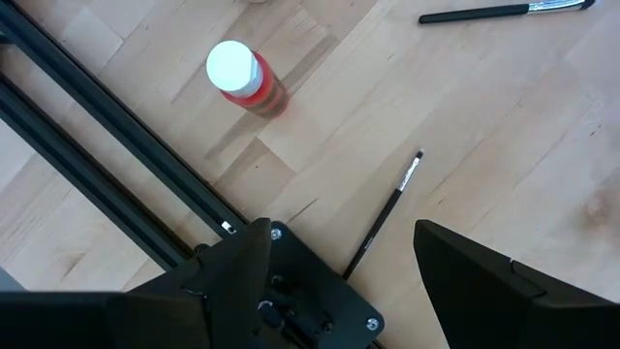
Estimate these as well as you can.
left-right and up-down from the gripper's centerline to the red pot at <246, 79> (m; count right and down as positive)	(-0.046, -0.048)
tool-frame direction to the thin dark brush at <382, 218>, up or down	down
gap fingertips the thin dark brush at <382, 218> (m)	0.165
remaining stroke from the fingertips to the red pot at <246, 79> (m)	0.080
